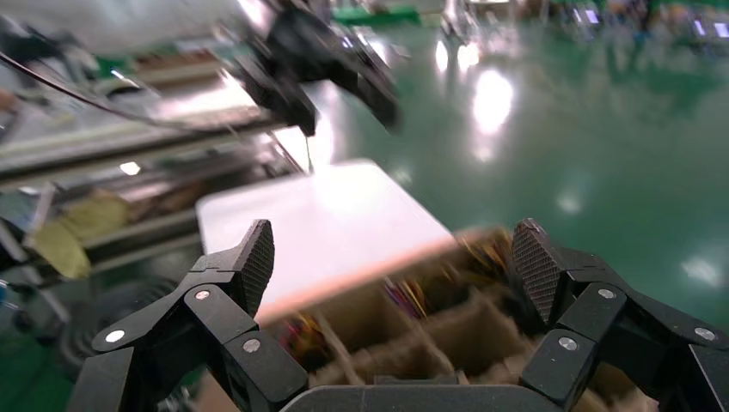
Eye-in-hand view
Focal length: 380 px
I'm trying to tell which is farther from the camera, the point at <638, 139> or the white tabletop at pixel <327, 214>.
That would be the point at <638, 139>.
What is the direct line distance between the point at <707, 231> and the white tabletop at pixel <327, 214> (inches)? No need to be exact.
Close to 89 inches.
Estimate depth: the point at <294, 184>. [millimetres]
It's about 1147 millimetres away.
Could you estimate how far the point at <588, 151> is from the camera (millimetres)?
It's 2817 millimetres away.
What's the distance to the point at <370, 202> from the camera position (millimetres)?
The point at <370, 202> sits about 1054 millimetres away.
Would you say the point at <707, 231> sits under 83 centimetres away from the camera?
no
